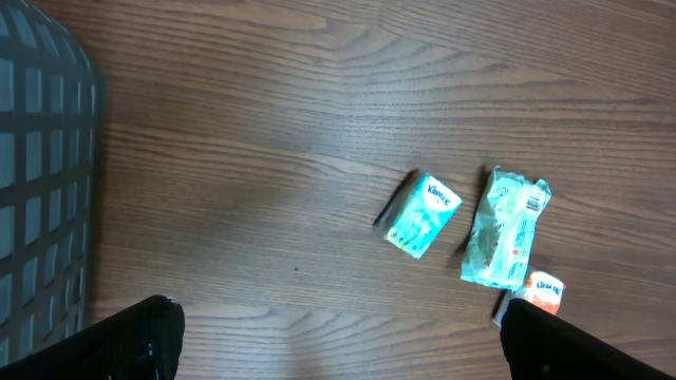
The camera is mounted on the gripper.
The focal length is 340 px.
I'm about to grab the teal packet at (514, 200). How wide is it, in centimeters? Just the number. 6.1
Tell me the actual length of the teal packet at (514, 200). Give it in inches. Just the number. 4.5
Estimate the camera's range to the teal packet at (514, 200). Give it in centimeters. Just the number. 34.2
